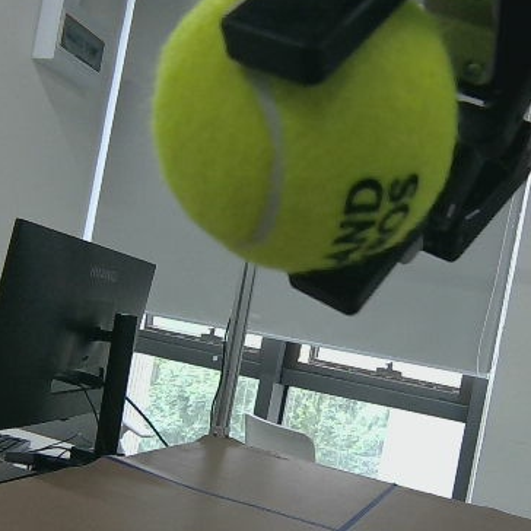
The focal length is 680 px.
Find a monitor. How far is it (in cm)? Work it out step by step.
Pixel: (70, 302)
Opposite edges: (43, 422), (81, 239)
Apparent size = √((81 - 43)² + (422 - 239)²) = 187 px
True size ≈ 31.2 cm
Depth = focal length × true size / apparent size = 680 × 31.2 / 187 = 113.5 cm
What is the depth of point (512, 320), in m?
2.342
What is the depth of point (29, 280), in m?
1.005
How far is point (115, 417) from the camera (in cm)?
119.3
